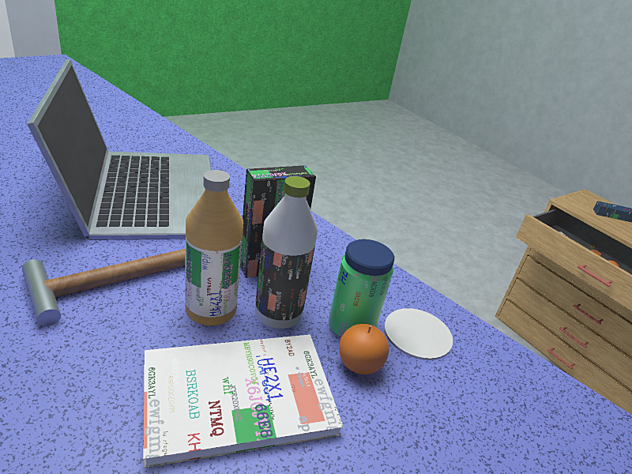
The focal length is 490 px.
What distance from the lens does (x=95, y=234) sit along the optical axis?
757 millimetres

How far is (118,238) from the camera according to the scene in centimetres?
77.0

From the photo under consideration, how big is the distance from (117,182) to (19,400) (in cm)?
46.9

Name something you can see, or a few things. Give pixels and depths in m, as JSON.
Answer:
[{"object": "laptop", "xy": [112, 178], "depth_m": 0.905}, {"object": "bottle", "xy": [286, 257], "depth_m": 0.597}, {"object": "jar", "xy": [361, 285], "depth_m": 0.604}, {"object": "book", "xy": [234, 399], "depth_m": 0.539}]

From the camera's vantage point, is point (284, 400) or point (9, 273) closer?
point (284, 400)

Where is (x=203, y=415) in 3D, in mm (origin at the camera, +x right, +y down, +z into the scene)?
(-120, 189, 516)

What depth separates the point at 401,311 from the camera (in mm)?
724

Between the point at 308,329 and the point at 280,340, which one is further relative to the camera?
the point at 308,329

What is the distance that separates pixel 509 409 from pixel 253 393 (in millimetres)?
319

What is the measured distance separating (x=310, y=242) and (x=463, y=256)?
2166mm

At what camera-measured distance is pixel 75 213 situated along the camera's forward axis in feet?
2.390

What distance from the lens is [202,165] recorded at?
1.004m

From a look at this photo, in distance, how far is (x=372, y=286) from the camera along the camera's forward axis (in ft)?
1.981

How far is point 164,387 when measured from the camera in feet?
1.765

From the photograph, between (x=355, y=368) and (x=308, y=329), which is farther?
(x=308, y=329)

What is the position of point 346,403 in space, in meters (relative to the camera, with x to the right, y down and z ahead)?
(0.036, 0.197, 0.576)

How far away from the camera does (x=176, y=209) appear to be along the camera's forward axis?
84.9cm

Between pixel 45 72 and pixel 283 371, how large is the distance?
1.226 m
